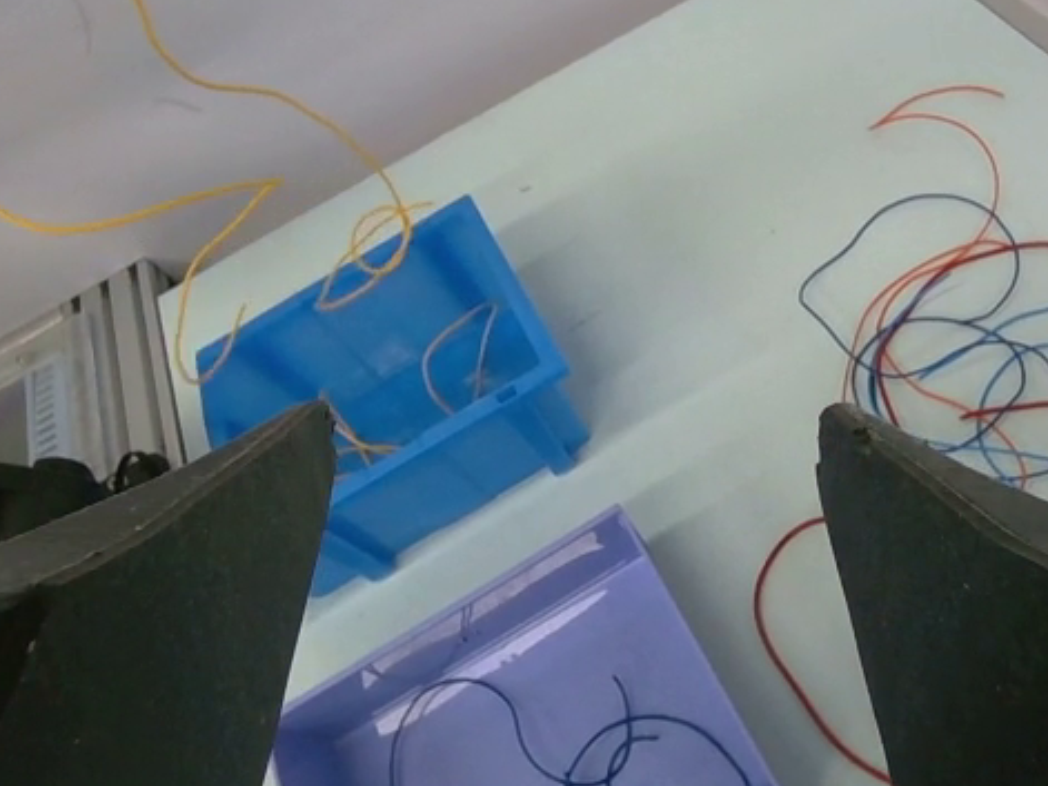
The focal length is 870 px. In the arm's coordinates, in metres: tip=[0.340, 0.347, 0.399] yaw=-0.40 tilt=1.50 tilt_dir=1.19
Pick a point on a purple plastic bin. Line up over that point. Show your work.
Purple plastic bin: pixel (586, 615)
Spot straight below the gripper: (751, 733)
Gap right in the picture ≈ -0.094 m
Gap up in the picture ≈ 0.078 m
Picture right, in the arm's axes = (cos(yaw), sin(yaw)) = (cos(-0.40), sin(-0.40)) = (0.921, -0.389)
Picture up, in the arm's axes = (-sin(yaw), cos(yaw)) = (0.389, 0.921)
Move = gap right × picture right + gap up × picture up = -0.094 × (0.921, -0.389) + 0.078 × (0.389, 0.921) = (-0.056, 0.108) m
Goal = tip + move = (0.340, 0.347) + (-0.056, 0.108) = (0.284, 0.455) m
Distance to move = √((-0.056)² + 0.108²) = 0.122 m
Lined up to begin with (within 0.02 m)? 0.122 ≥ 0.02, so no
